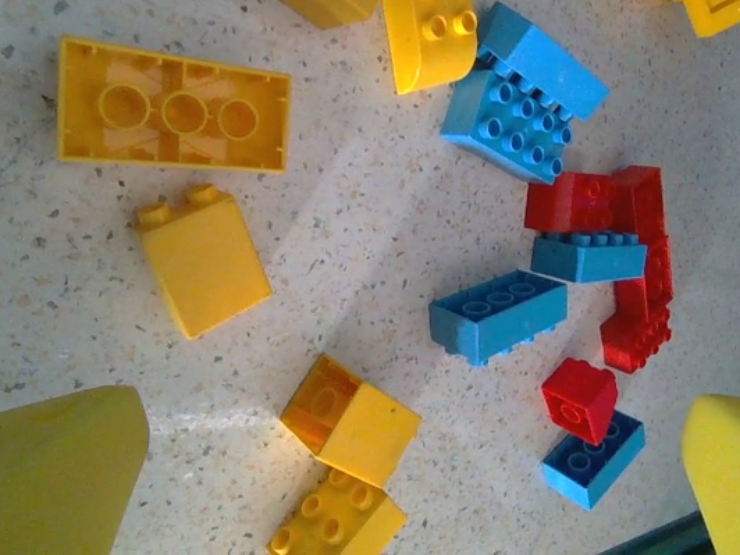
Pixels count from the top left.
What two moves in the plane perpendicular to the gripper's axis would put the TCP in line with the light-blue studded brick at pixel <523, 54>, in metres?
The gripper should go 0.045m right and 0.032m up.
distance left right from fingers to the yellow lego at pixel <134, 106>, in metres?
Just about 0.079m left.
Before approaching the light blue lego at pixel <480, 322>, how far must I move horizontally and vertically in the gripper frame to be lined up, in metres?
The gripper should go 0.029m right and 0.072m down.
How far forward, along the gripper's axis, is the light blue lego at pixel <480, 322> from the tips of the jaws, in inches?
4.8in along the approach axis.
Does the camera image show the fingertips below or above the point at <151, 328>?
The fingertips appear below the point at <151, 328> in the camera image.
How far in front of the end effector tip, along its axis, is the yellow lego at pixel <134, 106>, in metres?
0.080m ahead.
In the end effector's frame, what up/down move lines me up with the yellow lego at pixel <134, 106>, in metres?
You'd move 0.033m up.
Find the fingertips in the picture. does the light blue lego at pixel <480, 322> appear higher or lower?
In the picture, the light blue lego at pixel <480, 322> appears higher than the fingertips.
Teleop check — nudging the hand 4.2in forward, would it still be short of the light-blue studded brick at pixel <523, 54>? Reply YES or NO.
YES
